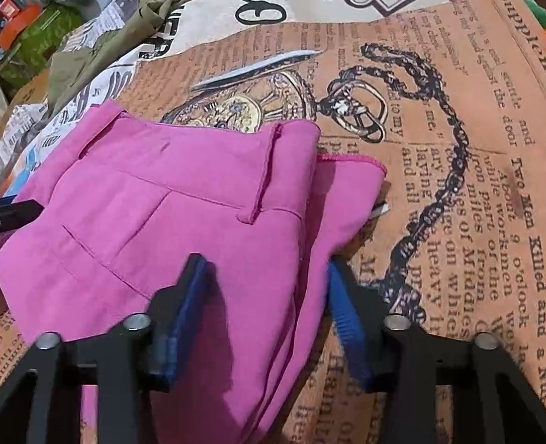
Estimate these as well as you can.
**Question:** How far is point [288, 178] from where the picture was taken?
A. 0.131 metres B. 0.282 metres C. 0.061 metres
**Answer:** A

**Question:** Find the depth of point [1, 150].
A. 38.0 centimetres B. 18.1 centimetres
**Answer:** A

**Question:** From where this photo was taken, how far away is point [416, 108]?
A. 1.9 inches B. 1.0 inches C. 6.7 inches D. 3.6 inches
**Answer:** C

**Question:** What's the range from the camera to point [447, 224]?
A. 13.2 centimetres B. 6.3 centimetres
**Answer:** A

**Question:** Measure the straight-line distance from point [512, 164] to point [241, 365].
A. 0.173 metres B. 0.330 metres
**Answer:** A

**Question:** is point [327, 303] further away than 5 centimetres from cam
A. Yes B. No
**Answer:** A

